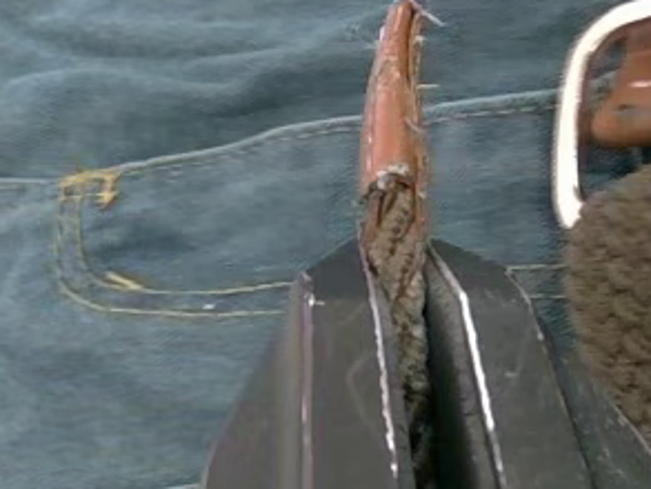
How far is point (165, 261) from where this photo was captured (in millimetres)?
197

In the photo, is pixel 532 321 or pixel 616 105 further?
pixel 616 105

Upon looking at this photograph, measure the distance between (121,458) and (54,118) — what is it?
0.326 ft

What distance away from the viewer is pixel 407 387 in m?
0.077

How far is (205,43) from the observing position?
227mm

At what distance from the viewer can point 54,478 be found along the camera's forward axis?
18.3cm

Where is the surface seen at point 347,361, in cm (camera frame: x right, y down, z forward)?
(0.2, 0.9, 7.0)

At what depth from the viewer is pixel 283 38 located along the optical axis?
21.6 centimetres

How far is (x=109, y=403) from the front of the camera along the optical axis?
7.33 inches

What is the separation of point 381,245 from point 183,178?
12.8cm

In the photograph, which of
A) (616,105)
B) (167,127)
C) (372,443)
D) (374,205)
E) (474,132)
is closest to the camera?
(372,443)

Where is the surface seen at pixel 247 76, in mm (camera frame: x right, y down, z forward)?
(-19, -41, 214)

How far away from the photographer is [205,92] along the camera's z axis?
21.8cm

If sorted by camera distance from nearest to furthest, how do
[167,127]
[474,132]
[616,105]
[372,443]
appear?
1. [372,443]
2. [616,105]
3. [474,132]
4. [167,127]

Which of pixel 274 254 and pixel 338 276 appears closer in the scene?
pixel 338 276

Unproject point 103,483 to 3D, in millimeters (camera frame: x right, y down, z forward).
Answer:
(-45, 48, 179)

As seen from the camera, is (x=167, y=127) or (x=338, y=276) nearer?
(x=338, y=276)

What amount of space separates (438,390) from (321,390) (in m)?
0.012

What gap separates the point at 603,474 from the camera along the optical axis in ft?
0.210

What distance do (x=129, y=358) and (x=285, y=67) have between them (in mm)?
77

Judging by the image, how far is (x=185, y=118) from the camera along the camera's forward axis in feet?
0.710

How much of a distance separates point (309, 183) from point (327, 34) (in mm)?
42

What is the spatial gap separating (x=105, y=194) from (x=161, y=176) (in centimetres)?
1.5
